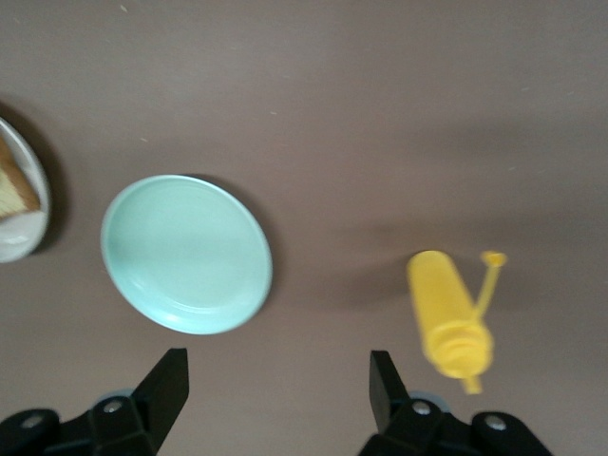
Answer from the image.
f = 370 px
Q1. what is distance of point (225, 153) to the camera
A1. 394 millimeters

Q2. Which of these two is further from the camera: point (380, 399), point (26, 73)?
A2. Point (26, 73)

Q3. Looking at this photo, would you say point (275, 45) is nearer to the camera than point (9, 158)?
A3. Yes

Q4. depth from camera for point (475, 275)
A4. 403 millimeters

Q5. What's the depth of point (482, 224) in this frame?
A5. 383 millimeters

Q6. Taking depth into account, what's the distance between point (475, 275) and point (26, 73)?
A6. 535 millimeters

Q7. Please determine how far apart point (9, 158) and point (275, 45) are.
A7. 332 millimeters

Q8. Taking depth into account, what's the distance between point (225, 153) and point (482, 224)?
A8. 281 millimeters

